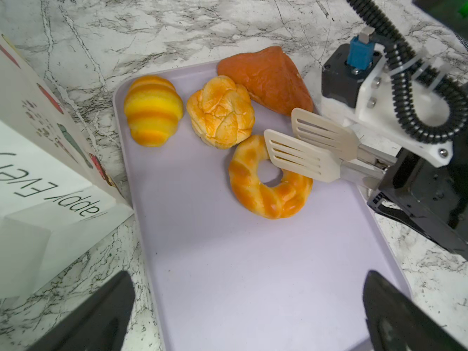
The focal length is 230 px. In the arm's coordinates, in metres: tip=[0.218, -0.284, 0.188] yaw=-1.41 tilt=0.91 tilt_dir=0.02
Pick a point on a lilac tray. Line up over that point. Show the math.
Lilac tray: at (227, 262)
Where the gripper would land: (213, 272)
Error right in the image ≈ 0.015 m
Error up in the image ≈ 0.009 m
Image right, in the arm's axes = (cos(yaw), sin(yaw)) = (cos(-1.41), sin(-1.41)) = (0.160, -0.987)
Image up, in the arm's axes = (-sin(yaw), cos(yaw)) = (0.987, 0.160)
Move = error right × image right + error up × image up = 0.015 × (0.160, -0.987) + 0.009 × (0.987, 0.160) = (0.011, -0.013) m
Goal = tip + move = (0.218, -0.284) + (0.011, -0.013) = (0.229, -0.297) m
Length of the move = √(0.011² + (-0.013)²) = 0.017 m
Lined up before the move (within 0.02 m)? 0.017 < 0.02, so yes
